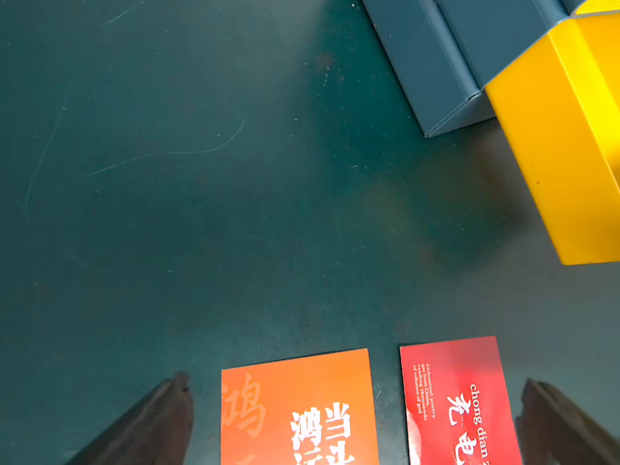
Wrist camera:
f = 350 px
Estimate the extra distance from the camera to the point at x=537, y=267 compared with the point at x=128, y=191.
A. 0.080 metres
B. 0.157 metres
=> A
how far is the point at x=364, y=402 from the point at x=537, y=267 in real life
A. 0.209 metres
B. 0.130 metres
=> A
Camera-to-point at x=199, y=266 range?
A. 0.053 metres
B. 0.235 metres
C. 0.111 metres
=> B
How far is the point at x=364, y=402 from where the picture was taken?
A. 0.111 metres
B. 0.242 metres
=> B
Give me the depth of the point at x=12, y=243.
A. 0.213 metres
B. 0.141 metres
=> A
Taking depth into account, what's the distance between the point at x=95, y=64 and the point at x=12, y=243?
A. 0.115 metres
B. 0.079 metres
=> A
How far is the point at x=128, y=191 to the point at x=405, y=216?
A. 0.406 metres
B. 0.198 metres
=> B
